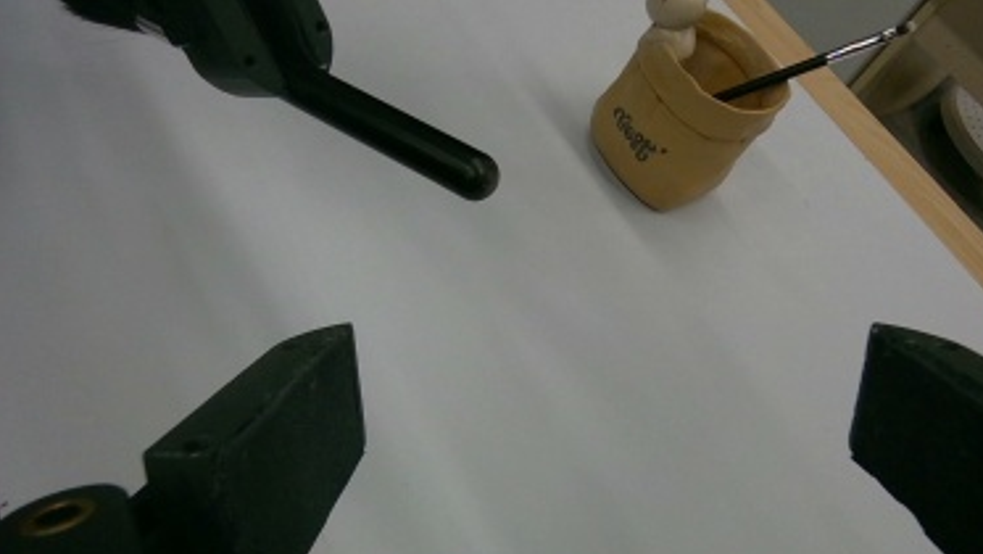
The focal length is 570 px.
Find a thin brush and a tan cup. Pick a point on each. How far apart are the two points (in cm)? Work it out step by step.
Thin brush: pixel (815, 59), depth ≈ 27.6 cm
Tan cup: pixel (675, 127), depth ≈ 27.9 cm
Offset in the image plane ≈ 7.5 cm
Depth offset = 27.9 − 27.6 = 0.3 cm
Total distance = √(offset in the image plane² + depth offset²) = √(7.5² + 0.3²) = 7.5 cm
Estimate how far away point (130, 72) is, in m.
0.261
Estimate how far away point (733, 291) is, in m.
0.313
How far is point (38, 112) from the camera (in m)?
0.238
